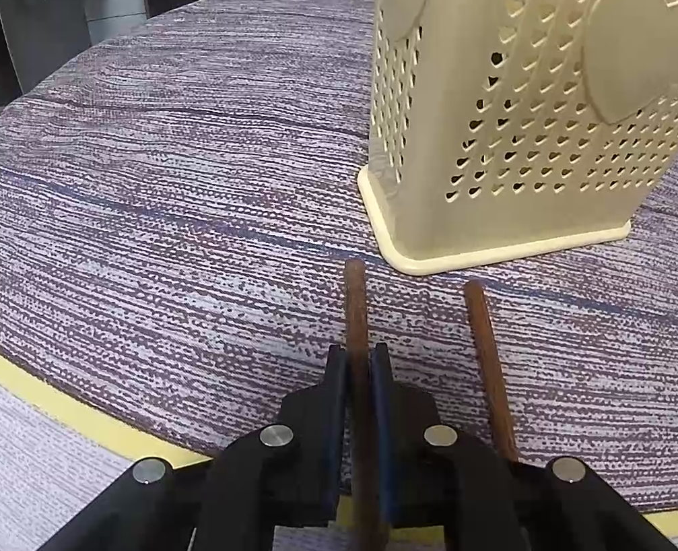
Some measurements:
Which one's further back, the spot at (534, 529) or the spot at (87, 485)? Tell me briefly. The spot at (87, 485), it's more distant.
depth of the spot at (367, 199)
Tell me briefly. 17.0 cm, roughly.
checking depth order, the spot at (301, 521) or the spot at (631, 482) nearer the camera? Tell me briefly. The closer one is the spot at (301, 521).
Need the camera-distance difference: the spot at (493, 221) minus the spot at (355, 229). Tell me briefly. I'd say -2.4 cm.
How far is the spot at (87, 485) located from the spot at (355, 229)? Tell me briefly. They're about 13.9 cm apart.
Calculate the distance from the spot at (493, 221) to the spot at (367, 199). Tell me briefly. The distance is about 5.4 cm.
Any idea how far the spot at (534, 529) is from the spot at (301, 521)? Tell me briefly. Around 4.4 cm.
